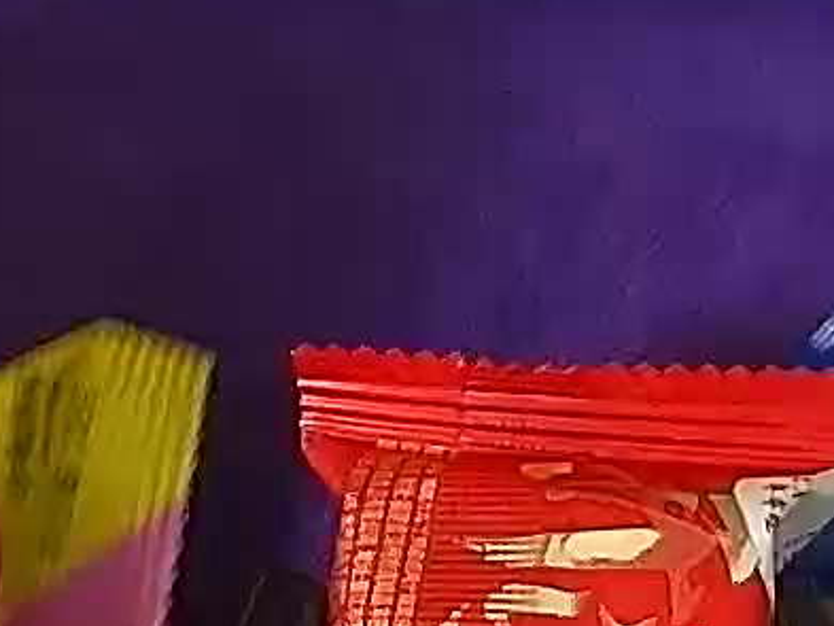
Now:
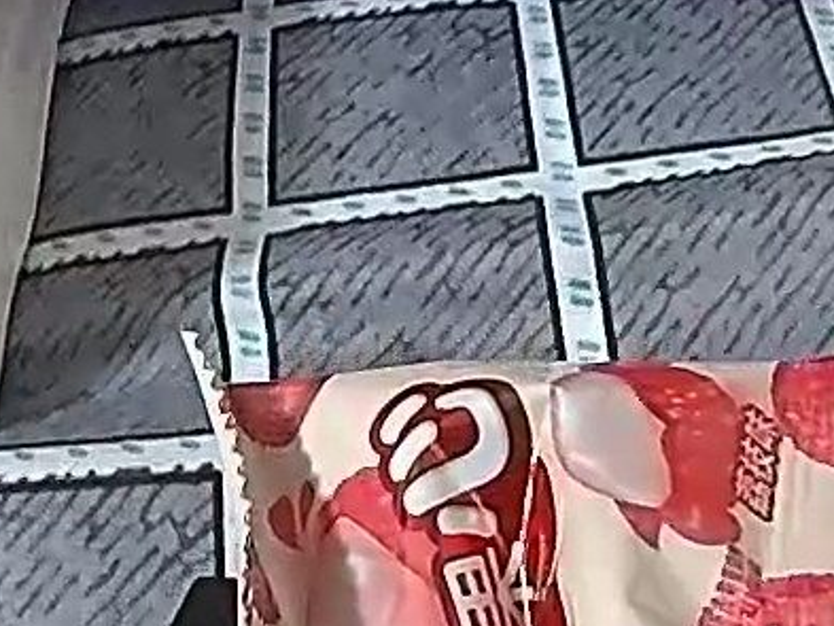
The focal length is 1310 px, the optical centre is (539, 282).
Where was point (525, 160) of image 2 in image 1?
out of view
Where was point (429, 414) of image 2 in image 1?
out of view
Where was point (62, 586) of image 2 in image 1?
out of view
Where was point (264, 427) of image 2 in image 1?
out of view
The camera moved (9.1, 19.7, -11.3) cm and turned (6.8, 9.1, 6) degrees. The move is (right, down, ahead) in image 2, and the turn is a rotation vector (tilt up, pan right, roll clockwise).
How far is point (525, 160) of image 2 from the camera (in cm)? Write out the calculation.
In image 1: out of view, so can't triangulate
Estimated depth ≈ 17.8 cm
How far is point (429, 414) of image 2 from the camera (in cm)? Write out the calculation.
In image 1: out of view, so can't triangulate
Estimated depth ≈ 11.1 cm
